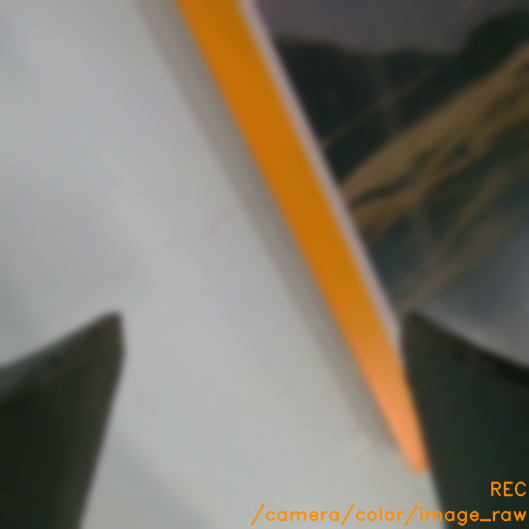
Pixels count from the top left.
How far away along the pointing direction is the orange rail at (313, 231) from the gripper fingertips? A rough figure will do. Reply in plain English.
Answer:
The orange rail at (313, 231) is 8 centimetres ahead.
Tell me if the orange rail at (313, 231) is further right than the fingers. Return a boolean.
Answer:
True
